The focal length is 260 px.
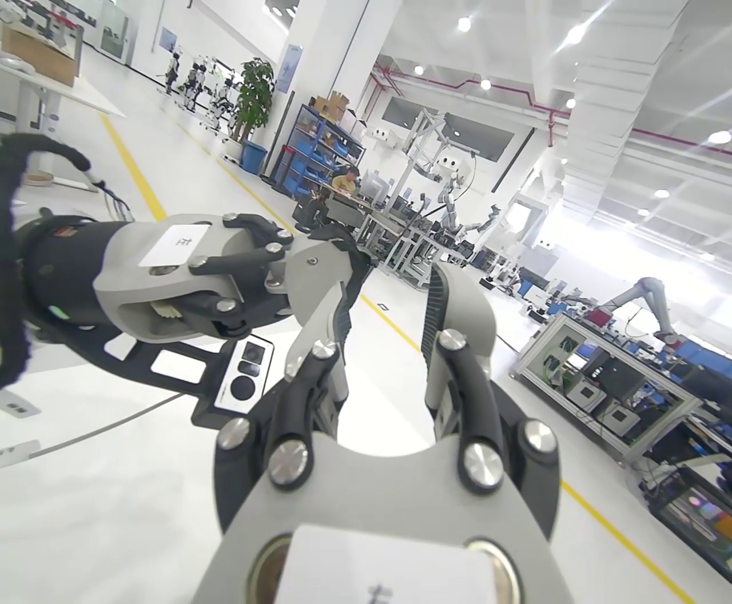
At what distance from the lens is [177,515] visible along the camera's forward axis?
26.4 cm

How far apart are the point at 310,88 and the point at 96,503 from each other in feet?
18.625

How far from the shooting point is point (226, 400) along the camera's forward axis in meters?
0.177

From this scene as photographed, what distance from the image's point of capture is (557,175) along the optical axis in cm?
628.9

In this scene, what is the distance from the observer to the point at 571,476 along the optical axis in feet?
6.288

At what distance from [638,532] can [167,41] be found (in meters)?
9.610

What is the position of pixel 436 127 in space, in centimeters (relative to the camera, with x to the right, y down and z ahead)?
(77.3, -249.9, 409.2)

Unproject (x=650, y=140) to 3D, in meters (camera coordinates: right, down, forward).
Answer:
(4.580, -2.485, 4.440)

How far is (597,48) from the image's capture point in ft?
11.074

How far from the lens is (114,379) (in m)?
0.340

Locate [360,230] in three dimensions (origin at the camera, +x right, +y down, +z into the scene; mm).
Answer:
(-473, -893, 4397)

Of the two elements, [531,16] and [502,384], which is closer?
[502,384]

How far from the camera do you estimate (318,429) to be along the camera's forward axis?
72 millimetres

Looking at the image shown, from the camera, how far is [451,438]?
6.3 centimetres

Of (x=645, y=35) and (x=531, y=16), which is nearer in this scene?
(x=645, y=35)

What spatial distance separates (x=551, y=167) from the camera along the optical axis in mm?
6223

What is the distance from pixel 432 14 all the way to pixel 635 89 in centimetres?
381.7

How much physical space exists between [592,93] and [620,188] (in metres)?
2.723

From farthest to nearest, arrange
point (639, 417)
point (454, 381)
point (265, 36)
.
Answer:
point (265, 36) > point (639, 417) > point (454, 381)

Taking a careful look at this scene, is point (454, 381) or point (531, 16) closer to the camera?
point (454, 381)

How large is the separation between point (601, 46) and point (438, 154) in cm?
236.6

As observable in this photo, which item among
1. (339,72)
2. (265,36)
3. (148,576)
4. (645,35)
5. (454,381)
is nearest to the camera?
(454,381)

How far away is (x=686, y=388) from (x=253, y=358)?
3727mm
